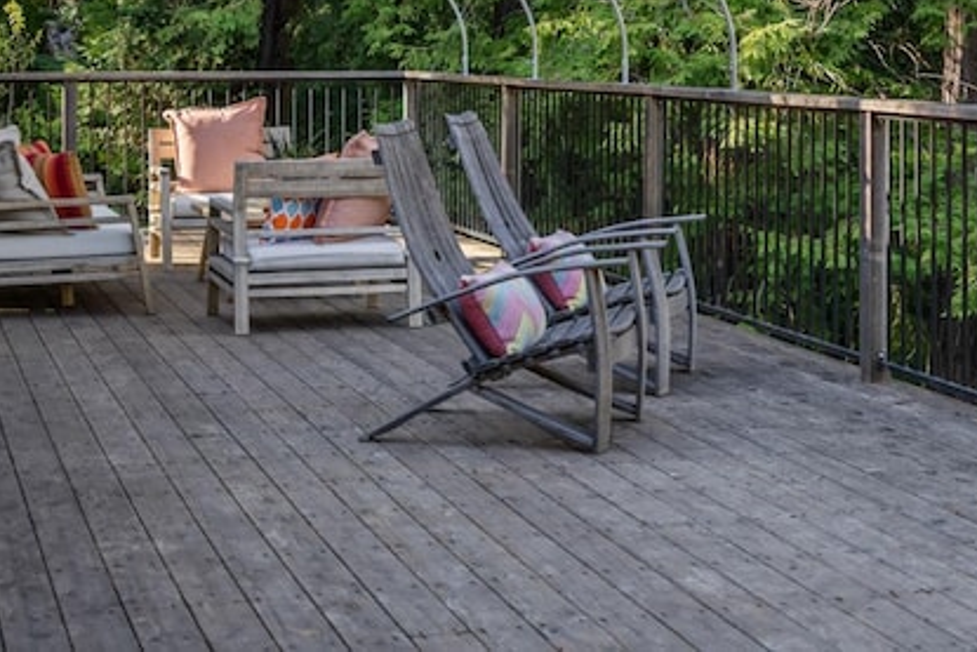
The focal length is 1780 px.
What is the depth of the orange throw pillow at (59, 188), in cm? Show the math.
Endpoints: (52, 152), (79, 221)
Physical span: about 35.7 cm
Apparent span = sqrt((79 - 52)^2 + (221 - 152)^2) = 74 px
Depth = focal length * physical span / apparent span = 1780 * 35.7 / 74 = 858.7 cm
